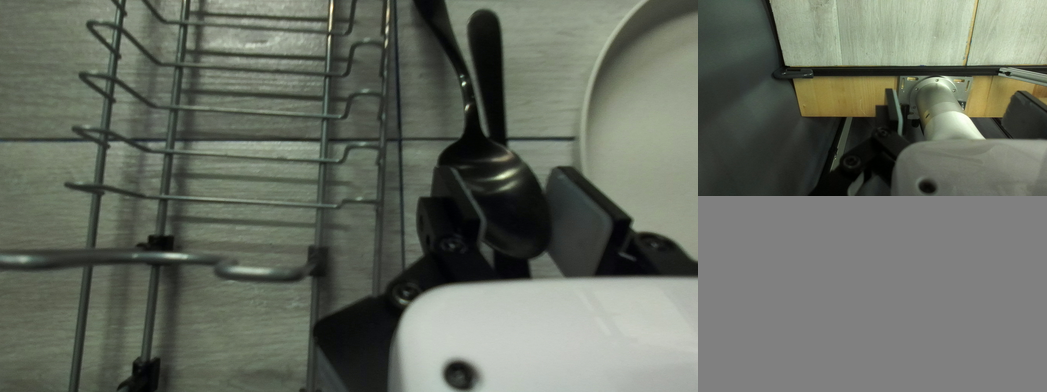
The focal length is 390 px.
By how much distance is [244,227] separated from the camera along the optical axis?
0.764 ft

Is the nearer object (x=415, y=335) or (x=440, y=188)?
(x=415, y=335)

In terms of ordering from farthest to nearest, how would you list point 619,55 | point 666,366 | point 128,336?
1. point 619,55
2. point 128,336
3. point 666,366

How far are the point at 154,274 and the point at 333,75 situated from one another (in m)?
0.154

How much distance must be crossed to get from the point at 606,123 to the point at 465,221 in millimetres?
181

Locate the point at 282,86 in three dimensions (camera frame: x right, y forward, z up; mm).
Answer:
(-39, 245, 67)

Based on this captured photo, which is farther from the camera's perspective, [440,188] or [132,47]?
[132,47]

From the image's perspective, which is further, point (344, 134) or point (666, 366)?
point (344, 134)

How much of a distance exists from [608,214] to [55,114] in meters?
0.288

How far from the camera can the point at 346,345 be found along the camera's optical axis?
0.096 m

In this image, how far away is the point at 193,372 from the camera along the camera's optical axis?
0.727 ft

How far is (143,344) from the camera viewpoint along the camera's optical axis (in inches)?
8.36

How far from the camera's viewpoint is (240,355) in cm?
22.3

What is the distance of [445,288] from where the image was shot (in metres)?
0.084

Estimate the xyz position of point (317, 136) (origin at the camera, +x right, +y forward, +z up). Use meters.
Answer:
(-0.017, 0.241, 0.035)

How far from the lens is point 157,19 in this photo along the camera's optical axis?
248 millimetres

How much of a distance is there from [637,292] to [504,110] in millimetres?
184

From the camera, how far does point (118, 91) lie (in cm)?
24.1

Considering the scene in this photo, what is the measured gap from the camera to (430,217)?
5.34 inches

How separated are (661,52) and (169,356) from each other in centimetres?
35.4

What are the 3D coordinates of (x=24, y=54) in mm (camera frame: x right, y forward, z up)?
(-199, 243, 86)

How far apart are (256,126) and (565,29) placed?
20.9 centimetres

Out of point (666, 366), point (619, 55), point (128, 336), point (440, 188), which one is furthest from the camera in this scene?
point (619, 55)
